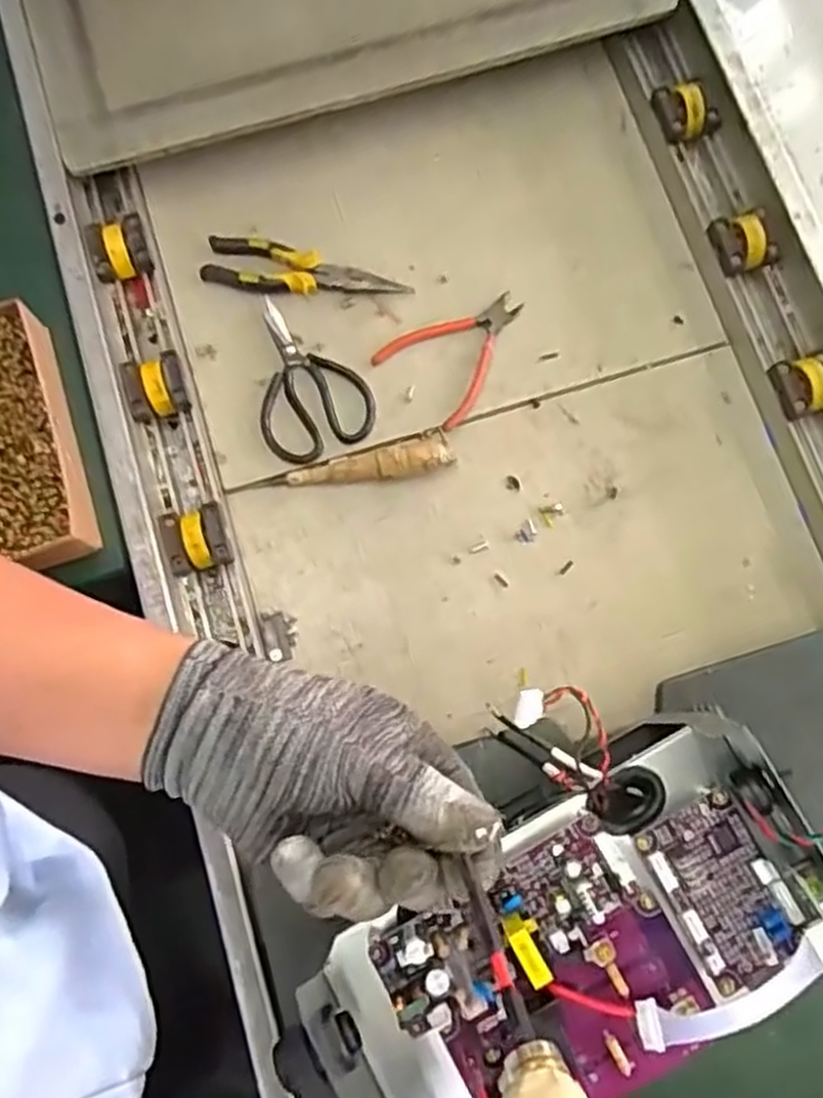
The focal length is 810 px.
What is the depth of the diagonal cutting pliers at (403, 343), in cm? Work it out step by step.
Edges: (371, 364), (522, 305)
True size across the line of sight ~ 15.4 cm
Size in pixels = sqrt((522 - 371)**2 + (364 - 305)**2) = 162 px
Depth = focal length * true size / size in pixels = 810 * 15.4 / 162 = 77.0 cm
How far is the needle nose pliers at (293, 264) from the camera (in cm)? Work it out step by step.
Edges: (212, 251), (413, 291)
True size across the line of sight ~ 19.5 cm
Size in pixels = sqrt((413 - 212)**2 + (291 - 251)**2) = 205 px
Depth = focal length * true size / size in pixels = 810 * 19.5 / 205 = 77.0 cm
